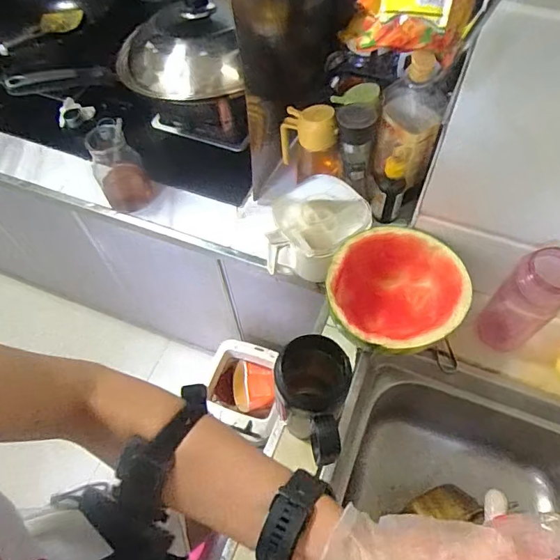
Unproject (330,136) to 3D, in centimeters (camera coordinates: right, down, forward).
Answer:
(8.2, -23.2, 75.6)

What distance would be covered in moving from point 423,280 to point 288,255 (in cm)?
23.2

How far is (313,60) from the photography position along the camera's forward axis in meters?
0.995

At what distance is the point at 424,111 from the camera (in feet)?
2.286

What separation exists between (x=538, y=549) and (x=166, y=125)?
95.9 cm

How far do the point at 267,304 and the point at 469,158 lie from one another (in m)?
0.543

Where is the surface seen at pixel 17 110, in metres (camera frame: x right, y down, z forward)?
(-0.615, -0.398, 1.094)

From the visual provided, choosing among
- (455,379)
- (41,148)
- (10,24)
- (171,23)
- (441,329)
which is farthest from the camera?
(10,24)

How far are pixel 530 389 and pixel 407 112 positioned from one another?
0.452 meters

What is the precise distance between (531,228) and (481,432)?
0.377 m

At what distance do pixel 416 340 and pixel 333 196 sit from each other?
0.886 ft

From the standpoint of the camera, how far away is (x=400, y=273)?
741mm

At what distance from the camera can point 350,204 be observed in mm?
745

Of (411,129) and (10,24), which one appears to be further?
(10,24)

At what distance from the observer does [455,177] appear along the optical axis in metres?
0.611

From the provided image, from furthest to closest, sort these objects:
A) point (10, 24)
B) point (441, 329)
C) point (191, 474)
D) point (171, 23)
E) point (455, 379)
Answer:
point (10, 24), point (171, 23), point (455, 379), point (441, 329), point (191, 474)

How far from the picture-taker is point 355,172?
79.1cm

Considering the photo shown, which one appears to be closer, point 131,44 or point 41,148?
point 131,44

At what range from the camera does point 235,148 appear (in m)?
0.962

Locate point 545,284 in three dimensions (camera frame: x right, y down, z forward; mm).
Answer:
(323, 6, 569)

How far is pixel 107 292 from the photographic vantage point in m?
1.612

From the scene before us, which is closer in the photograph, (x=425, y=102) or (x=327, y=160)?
(x=425, y=102)

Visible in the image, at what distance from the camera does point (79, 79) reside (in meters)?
0.840
